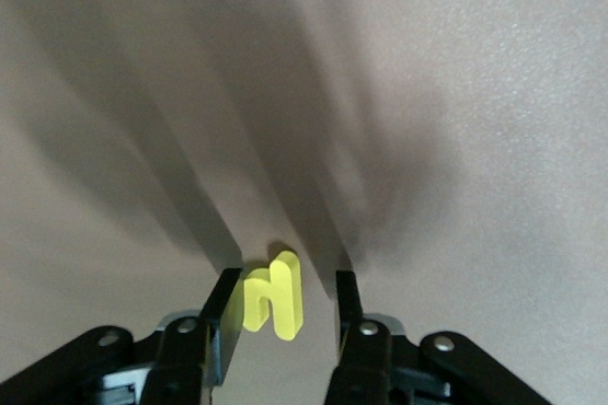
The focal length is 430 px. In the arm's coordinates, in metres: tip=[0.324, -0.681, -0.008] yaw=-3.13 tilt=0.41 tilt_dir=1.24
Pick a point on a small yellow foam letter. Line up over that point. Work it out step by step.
Small yellow foam letter: pixel (276, 284)
Where the gripper would land: (289, 307)
Offset right in the image ≈ -0.003 m
Offset up in the image ≈ 0.017 m
Image right, in the arm's axes = (cos(yaw), sin(yaw)) = (cos(-3.13), sin(-3.13)) = (-1.000, -0.012)
Image up, in the arm's axes = (-sin(yaw), cos(yaw)) = (0.012, -1.000)
Move = offset right × image right + offset up × image up = -0.003 × (-1.000, -0.012) + 0.017 × (0.012, -1.000) = (0.003, -0.017) m
Target = tip + move = (0.324, -0.681) + (0.003, -0.017) = (0.327, -0.698) m
Distance to move = √(0.003² + (-0.017)²) = 0.017 m
Lined up to begin with (within 0.02 m)? 0.017 < 0.02, so yes
